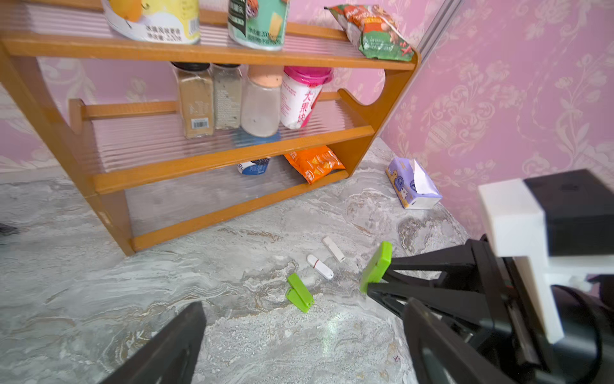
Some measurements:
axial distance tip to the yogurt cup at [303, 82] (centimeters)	29
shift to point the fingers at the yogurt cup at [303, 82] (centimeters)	left: 0; up: 8
